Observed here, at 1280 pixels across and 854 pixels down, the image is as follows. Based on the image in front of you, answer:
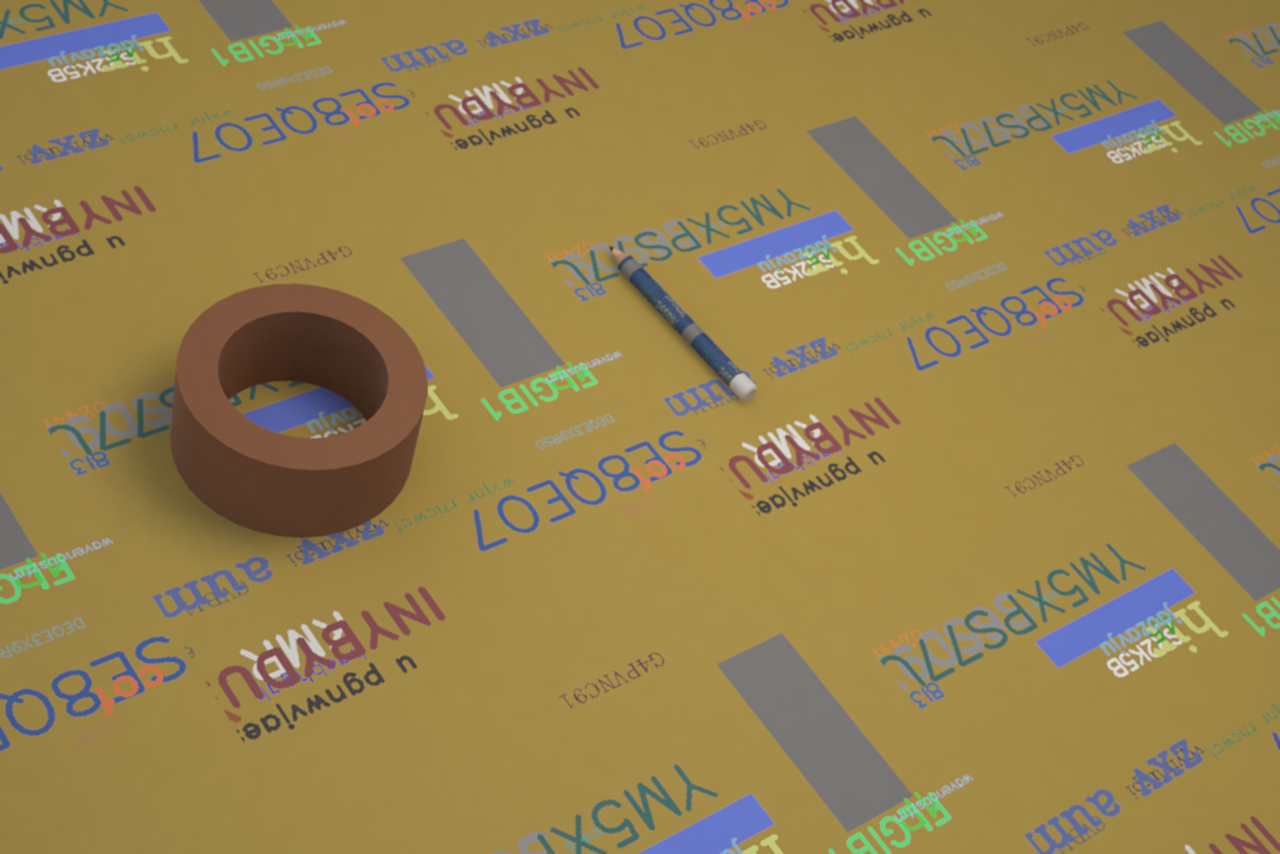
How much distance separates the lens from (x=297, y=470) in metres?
0.862

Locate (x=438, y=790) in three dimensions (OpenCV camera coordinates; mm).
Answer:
(-83, 150, 829)

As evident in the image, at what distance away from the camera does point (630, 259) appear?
1052mm

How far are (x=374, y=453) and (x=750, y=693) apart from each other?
0.199 metres

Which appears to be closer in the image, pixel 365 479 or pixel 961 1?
pixel 365 479

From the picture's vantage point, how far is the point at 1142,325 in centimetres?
112.9

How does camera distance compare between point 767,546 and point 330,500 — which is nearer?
point 330,500

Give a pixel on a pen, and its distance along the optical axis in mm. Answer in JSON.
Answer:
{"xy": [685, 326], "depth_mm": 1030}

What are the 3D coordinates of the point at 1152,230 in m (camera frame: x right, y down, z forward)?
(0.304, -0.117, 1.188)

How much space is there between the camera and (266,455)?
0.862 meters

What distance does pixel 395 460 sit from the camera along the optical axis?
0.893 meters

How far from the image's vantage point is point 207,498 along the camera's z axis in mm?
893

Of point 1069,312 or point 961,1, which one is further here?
point 961,1

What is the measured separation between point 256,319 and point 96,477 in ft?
0.329

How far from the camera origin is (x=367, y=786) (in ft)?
2.699

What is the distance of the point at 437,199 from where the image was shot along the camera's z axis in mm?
1063

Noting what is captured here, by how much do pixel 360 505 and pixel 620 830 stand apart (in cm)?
18.7

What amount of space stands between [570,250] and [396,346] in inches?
6.63
